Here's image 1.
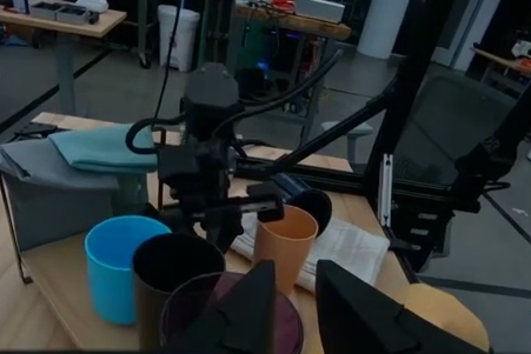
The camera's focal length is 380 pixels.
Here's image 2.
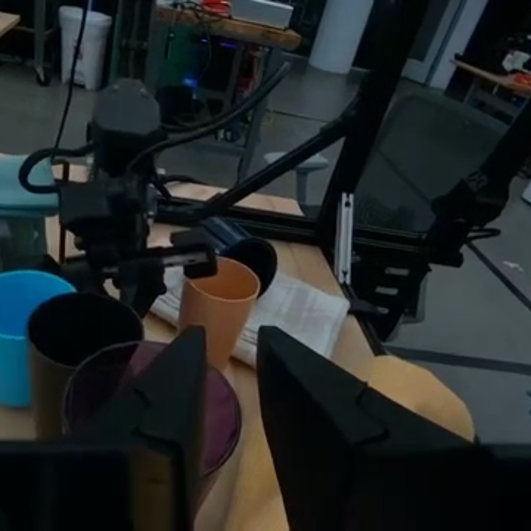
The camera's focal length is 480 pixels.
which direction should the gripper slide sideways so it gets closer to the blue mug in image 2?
left
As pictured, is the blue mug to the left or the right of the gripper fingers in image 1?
left
